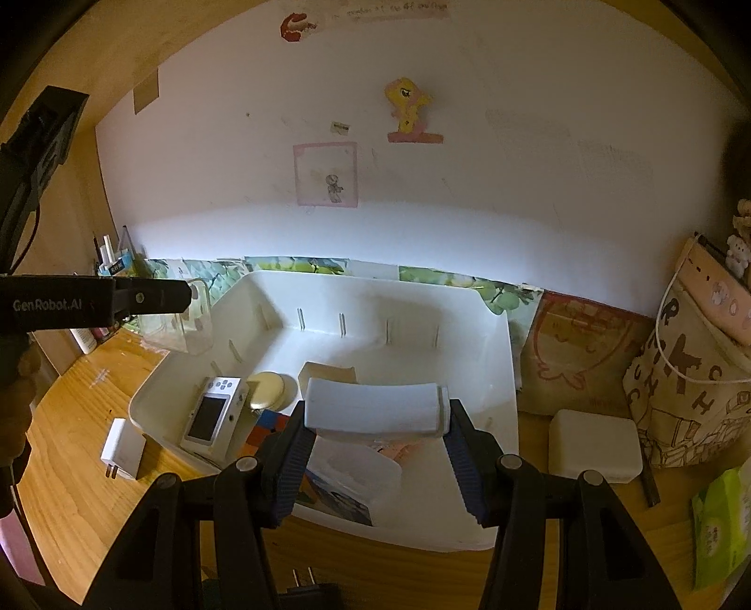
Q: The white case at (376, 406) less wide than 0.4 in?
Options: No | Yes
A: No
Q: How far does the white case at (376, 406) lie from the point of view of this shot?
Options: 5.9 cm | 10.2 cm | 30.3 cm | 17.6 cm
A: 10.2 cm
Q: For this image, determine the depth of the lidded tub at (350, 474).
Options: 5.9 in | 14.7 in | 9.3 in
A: 5.9 in
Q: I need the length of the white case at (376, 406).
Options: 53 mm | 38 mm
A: 53 mm
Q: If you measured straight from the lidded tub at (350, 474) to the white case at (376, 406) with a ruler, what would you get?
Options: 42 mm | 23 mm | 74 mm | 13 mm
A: 74 mm
